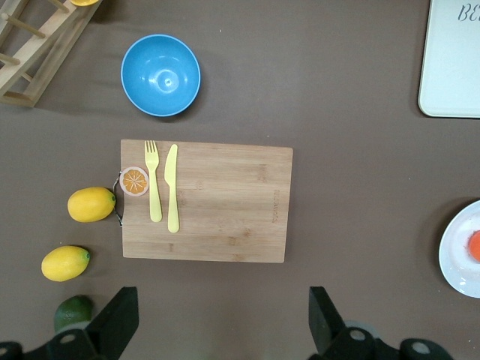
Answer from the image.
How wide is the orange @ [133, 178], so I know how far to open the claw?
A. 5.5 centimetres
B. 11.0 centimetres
A. 5.5 centimetres
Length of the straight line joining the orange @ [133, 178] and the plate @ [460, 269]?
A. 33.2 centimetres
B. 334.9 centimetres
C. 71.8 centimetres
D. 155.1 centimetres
C. 71.8 centimetres
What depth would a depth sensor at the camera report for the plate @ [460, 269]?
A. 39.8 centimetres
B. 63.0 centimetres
B. 63.0 centimetres
